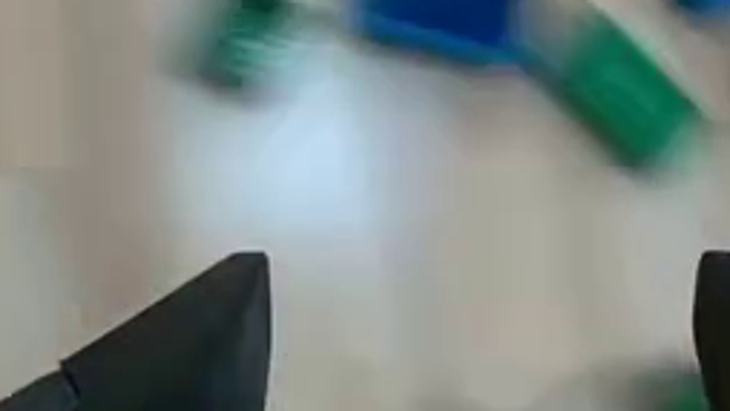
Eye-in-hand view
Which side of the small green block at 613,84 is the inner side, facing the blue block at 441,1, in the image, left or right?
left
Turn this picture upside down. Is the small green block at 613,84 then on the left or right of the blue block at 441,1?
left
